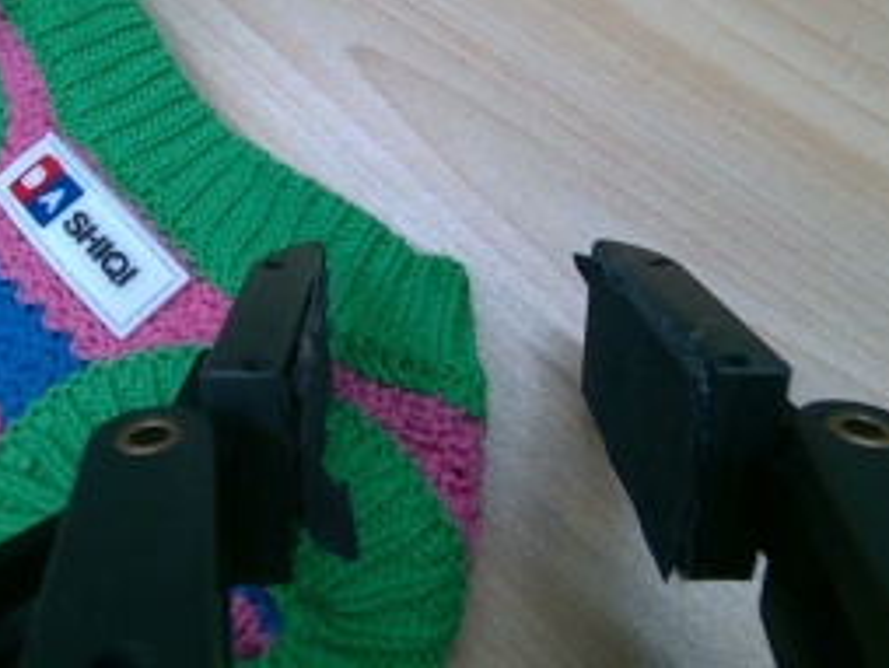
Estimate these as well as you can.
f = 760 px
Determine whether the white brand label is wider than 2.7 cm.
no
Checking: how far is the white brand label from my camera right now? Tell me briefly.
It's about 11.9 cm away.
